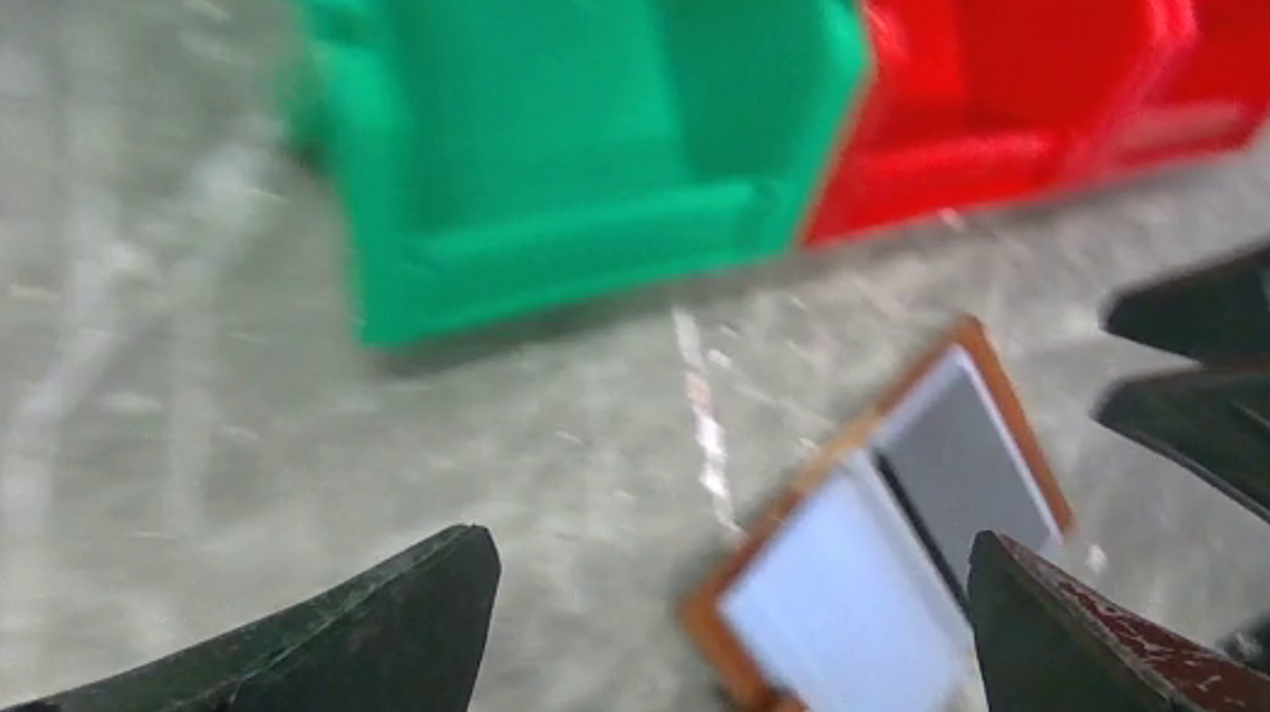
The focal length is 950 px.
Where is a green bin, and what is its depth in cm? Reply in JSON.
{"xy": [578, 88], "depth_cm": 26.5}
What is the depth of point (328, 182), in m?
0.233
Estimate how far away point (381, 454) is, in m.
0.244
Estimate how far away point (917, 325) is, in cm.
34.1
